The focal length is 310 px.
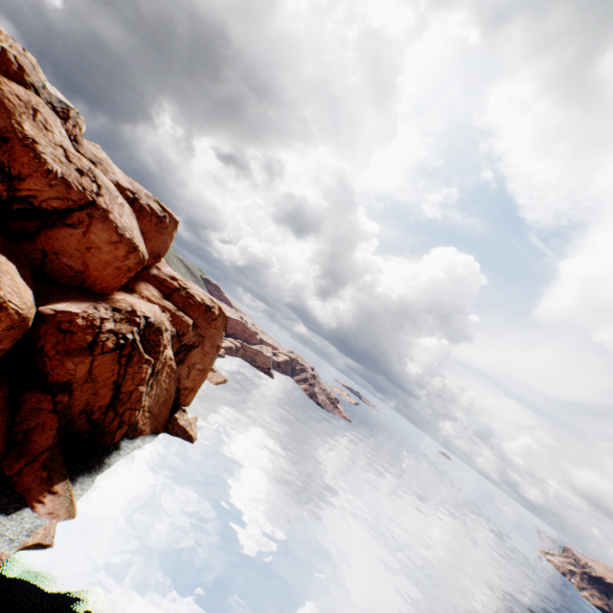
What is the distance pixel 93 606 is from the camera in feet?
72.8

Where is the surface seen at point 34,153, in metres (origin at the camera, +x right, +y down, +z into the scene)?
(-26.07, -14.66, 29.42)

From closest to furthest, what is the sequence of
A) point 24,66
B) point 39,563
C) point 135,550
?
point 39,563, point 135,550, point 24,66

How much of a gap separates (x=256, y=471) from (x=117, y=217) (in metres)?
45.1

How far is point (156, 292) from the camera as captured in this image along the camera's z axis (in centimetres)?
5131

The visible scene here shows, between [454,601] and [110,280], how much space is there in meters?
78.7

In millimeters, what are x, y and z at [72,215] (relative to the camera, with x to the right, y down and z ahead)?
(-25190, -9736, 32969)

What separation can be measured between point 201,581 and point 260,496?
19.0m

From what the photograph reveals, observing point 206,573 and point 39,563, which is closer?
point 39,563

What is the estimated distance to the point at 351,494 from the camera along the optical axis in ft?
234

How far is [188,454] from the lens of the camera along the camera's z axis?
150ft

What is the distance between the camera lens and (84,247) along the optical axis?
34.2 m

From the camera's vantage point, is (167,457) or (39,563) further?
(167,457)

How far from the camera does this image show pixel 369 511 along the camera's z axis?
68562 mm

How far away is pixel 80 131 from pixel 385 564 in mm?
78802

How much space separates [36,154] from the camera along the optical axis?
96.8ft

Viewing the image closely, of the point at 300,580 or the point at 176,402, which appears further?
the point at 176,402

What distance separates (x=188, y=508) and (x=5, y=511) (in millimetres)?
17840

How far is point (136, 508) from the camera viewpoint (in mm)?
31875

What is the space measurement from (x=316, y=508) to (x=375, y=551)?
12891 millimetres

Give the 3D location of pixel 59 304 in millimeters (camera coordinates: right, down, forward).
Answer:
(-23675, -230, 29422)

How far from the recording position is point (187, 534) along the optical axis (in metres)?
32.8

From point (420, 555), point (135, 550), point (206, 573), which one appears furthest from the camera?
point (420, 555)
